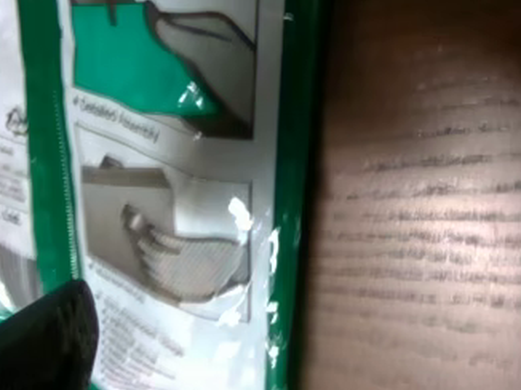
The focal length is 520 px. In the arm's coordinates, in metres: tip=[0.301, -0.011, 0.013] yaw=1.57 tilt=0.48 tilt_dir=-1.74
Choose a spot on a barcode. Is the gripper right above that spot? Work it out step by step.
Barcode: pixel (15, 269)
Going straight down, the gripper lands at: (355, 254)
Gap right in the picture ≈ -0.111 m
Gap up in the picture ≈ -0.032 m
Picture right, in the arm's axes = (cos(yaw), sin(yaw)) = (cos(1.57), sin(1.57)) = (0.001, 1.000)
Picture up, in the arm's axes = (-sin(yaw), cos(yaw)) = (-1.000, 0.001)
Move = gap right × picture right + gap up × picture up = -0.111 × (0.001, 1.000) + (-0.032) × (-1.000, 0.001) = (0.032, -0.111) m
New position = tip + move = (0.301, -0.011) + (0.032, -0.111) = (0.333, -0.122) m
Length of the move = √(0.032² + (-0.111)²) = 0.116 m
Lined up (within 0.02 m)? 0.116 ≥ 0.02, so no
